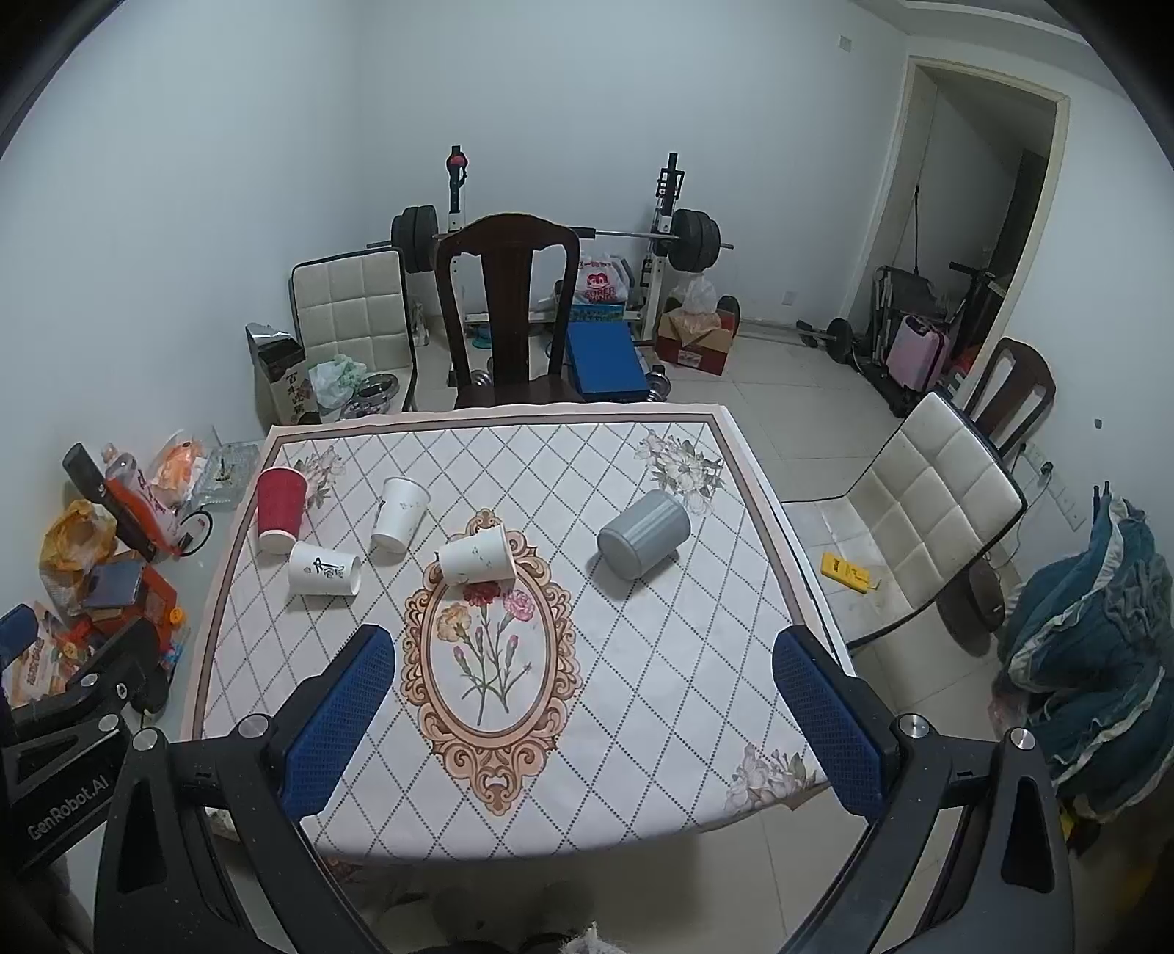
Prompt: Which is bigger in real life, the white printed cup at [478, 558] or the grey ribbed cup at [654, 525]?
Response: The grey ribbed cup

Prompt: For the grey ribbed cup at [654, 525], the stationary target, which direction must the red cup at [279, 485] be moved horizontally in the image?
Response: Right

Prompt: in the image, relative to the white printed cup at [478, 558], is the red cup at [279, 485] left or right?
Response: Left

